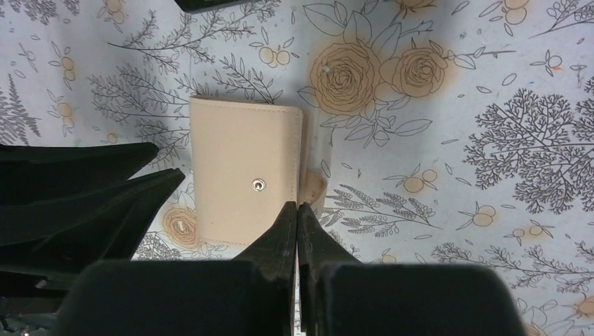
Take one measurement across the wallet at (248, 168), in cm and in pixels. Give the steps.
True size: about 7.7 cm
Edge pixels: (193, 172), (306, 165)
Apparent size = sqrt((306 - 193)^2 + (172 - 165)^2) = 113 px
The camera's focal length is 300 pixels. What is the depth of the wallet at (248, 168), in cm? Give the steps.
Distance from the camera = focal length * true size / apparent size = 300 * 7.7 / 113 = 20.4 cm
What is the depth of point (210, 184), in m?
0.20
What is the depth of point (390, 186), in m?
0.19
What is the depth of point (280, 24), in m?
0.17
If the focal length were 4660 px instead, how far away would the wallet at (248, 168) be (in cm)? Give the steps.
Distance from the camera = focal length * true size / apparent size = 4660 * 7.7 / 113 = 317.5 cm
